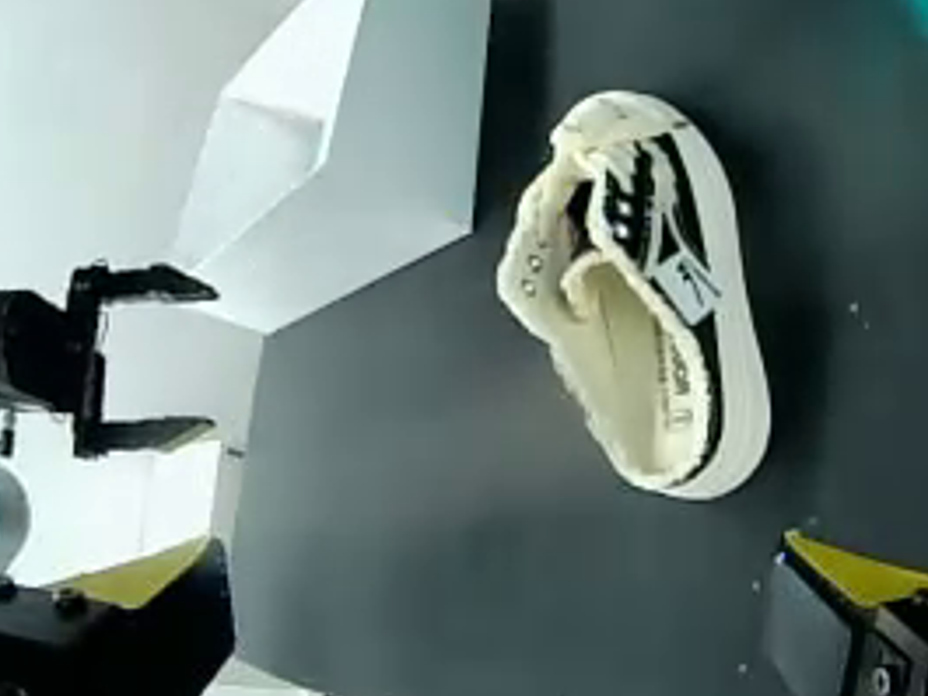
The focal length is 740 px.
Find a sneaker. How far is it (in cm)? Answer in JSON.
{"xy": [628, 239], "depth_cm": 34.7}
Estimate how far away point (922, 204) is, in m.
0.32
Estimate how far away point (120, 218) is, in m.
1.59
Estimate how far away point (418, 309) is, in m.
0.63
